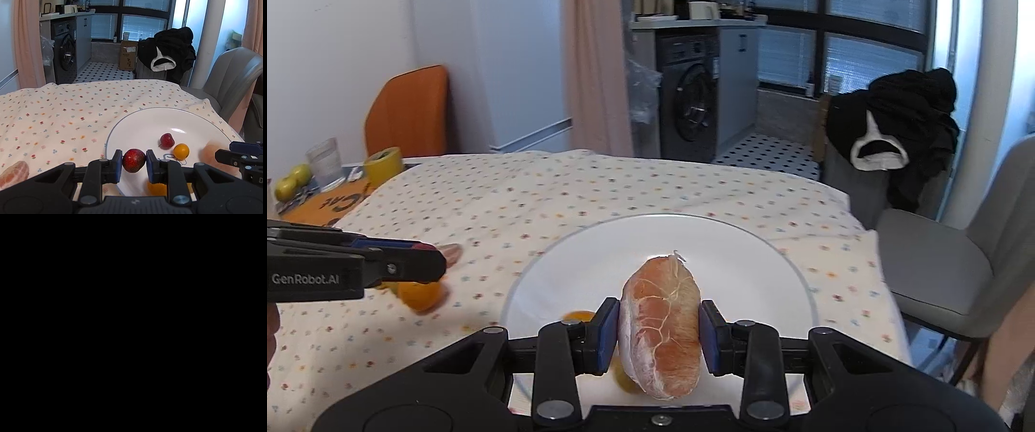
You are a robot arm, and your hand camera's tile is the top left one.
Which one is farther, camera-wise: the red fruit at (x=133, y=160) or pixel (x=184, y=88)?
Pixel (x=184, y=88).
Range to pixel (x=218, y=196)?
Approximately 5.3 centimetres.
